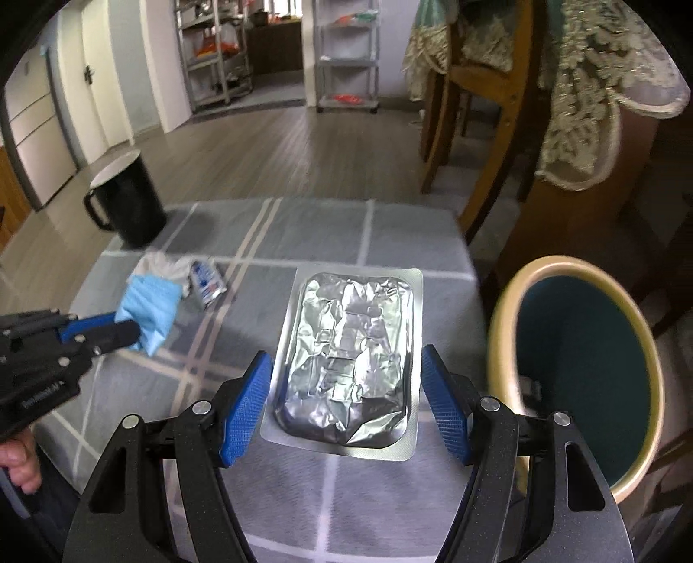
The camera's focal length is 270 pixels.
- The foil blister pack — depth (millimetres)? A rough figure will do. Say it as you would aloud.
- One hundred thirteen millimetres.
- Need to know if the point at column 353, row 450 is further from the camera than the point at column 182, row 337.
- No.
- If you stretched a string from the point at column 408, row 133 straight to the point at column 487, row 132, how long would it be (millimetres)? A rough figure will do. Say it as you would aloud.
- Five hundred seventy-eight millimetres.
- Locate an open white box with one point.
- No open white box in this image.
